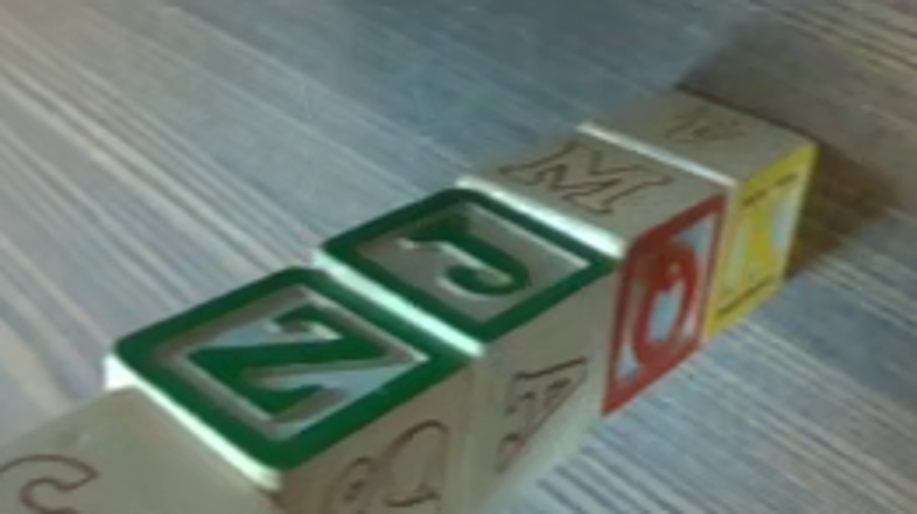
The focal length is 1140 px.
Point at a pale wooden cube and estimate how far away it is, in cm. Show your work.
Pixel: (708, 138)
Edge pixels: (670, 93), (783, 278)
Size in pixels = √((783 − 670)² + (278 − 93)²) = 217 px
Real size ≈ 3.8 cm
Distance from the camera = focal length × real size / size in pixels = 1140 × 3.8 / 217 = 20.0 cm
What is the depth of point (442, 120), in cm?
24.9
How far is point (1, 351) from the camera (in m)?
0.43
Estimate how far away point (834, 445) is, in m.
0.21
